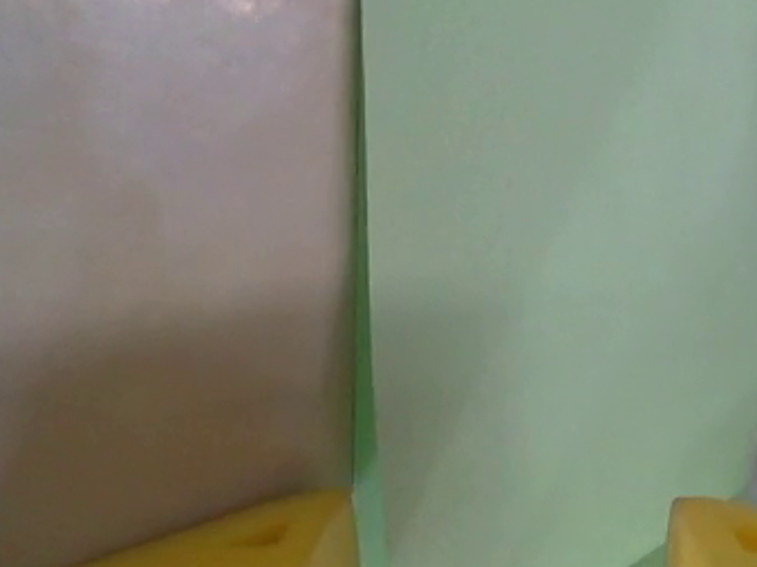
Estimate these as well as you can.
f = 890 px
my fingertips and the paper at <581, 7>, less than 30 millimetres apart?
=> no
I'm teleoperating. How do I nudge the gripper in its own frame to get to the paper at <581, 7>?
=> 8 millimetres right, 48 millimetres up, 34 millimetres forward
